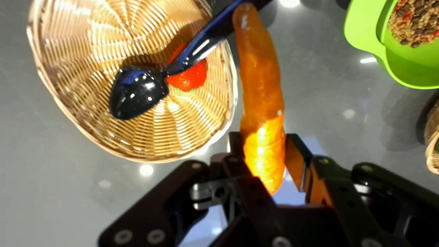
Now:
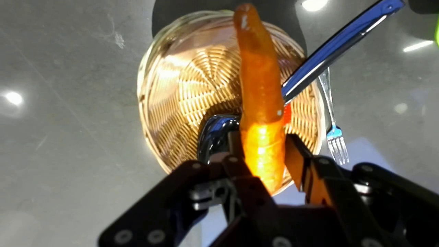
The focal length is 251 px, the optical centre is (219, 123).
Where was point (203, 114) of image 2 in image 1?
[119, 64]
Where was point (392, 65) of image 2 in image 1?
[316, 54]
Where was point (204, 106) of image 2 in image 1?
[121, 55]
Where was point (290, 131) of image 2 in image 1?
[206, 96]
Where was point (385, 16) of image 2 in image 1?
out of view
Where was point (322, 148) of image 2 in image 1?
hidden
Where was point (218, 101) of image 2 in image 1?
[135, 53]
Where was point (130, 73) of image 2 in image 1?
hidden
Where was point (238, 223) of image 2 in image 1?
on the gripper
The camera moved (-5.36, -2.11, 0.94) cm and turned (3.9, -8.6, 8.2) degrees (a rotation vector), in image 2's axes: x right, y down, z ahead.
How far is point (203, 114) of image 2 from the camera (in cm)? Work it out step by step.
Same point in image 1: (119, 64)
Lens distortion: small
With the camera's turn undone = (119, 64) rotated by (-3.9, 8.6, -8.2) degrees = (156, 95)
Disparity in x = 156 - 203 = -47 px
Pixels from centre = 156 - 219 = -63 px
Depth = (focal length · move right - pixels from centre · move ahead) / disparity = (251 · (-5.36) - (-63) · 0.94) / (-47) = (-1345.36 - (-59.22)) / (-47) = -1286.14 / (-47) = 27.4 cm
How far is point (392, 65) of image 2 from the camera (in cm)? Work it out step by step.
Same point in image 1: (316, 54)
Lens distortion: small
With the camera's turn undone = (316, 54) rotated by (-3.9, 8.6, -8.2) degrees = (349, 51)
Disparity in x = 349 - 392 = -43 px
Pixels from centre = 349 - 219 = 130 px
Depth = (focal length · move right - pixels from centre · move ahead) / disparity = (251 · (-5.36) - 130 · 0.94) / (-43) = (-1345.36 - 122.2) / (-43) = -1467.56 / (-43) = 34.1 cm
